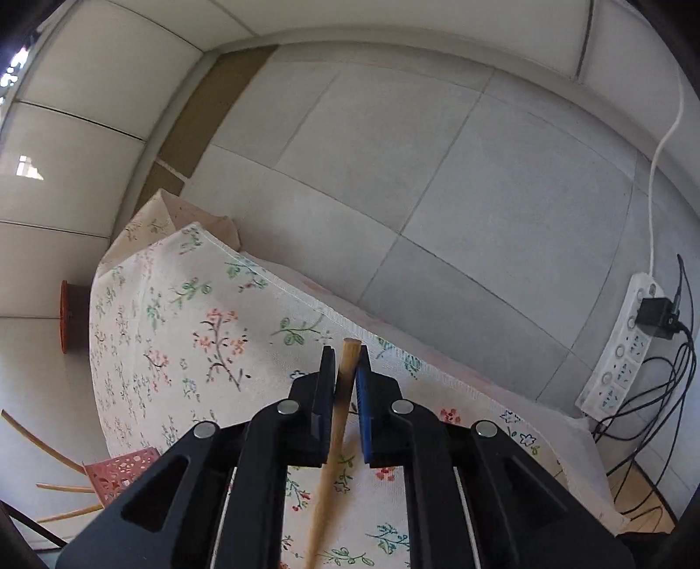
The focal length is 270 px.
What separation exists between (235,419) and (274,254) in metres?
0.367

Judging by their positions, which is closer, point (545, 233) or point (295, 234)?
point (545, 233)

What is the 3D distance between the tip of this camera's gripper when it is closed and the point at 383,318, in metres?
0.263

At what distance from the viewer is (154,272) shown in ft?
0.654

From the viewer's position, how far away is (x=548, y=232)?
285 millimetres

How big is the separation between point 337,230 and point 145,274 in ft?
0.955

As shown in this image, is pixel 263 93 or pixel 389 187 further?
pixel 263 93

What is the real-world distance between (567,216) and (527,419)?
12.73 inches

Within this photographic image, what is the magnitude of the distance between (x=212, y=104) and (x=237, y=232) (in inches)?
20.53

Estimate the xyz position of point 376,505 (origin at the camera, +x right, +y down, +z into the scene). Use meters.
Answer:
(0.015, 0.110, 0.104)

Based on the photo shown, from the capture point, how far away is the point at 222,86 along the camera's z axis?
0.626 metres

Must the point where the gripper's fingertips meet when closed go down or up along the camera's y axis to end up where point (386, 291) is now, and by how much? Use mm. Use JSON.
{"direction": "up", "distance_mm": 34}

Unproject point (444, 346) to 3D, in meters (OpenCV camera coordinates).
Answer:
(0.135, 0.078, 0.348)

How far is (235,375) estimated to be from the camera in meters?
0.145

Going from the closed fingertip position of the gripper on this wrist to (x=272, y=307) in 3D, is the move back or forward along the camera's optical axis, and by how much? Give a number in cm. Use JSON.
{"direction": "forward", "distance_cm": 3.9}

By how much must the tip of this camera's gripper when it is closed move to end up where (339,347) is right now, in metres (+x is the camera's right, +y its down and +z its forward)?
(-0.004, -0.004, 0.020)

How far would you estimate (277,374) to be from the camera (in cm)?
13.5

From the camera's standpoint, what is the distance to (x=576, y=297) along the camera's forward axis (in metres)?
0.265

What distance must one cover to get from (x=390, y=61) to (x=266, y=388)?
0.586m

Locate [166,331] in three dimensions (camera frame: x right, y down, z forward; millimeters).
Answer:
(-147, 34, 185)

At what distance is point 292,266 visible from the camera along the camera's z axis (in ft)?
1.506

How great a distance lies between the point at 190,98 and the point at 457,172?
102.3 cm

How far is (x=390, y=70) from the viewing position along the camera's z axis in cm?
39.0

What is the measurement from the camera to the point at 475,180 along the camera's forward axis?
332mm

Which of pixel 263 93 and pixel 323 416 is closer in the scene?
pixel 323 416

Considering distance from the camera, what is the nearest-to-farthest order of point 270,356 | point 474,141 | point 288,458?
point 288,458 → point 270,356 → point 474,141

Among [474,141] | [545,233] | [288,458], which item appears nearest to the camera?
[288,458]
